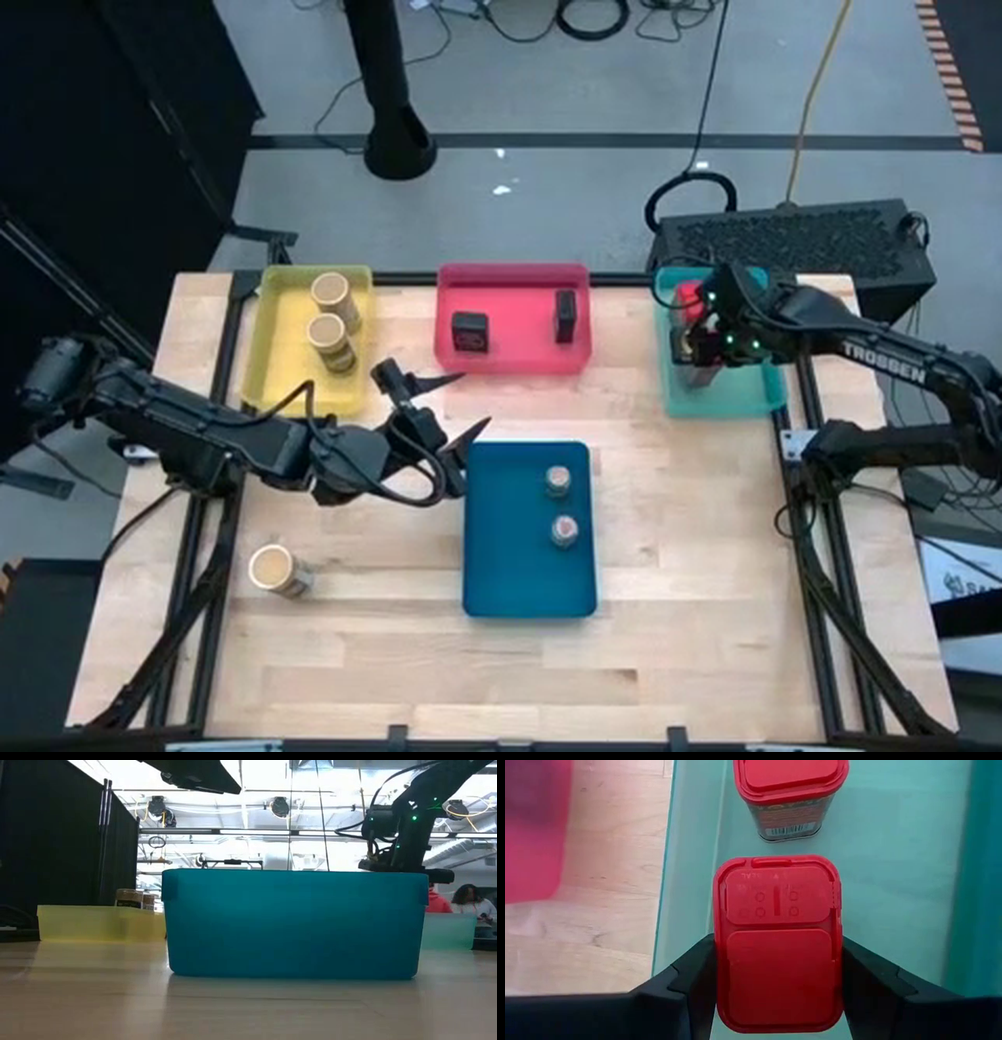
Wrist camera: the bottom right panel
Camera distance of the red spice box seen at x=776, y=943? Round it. Depth: 9cm.
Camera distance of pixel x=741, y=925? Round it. Depth: 9cm.
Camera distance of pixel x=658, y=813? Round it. Depth: 20cm.
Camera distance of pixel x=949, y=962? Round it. Depth: 17cm.
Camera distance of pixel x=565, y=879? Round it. Depth: 21cm.
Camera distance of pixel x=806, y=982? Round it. Depth: 9cm.
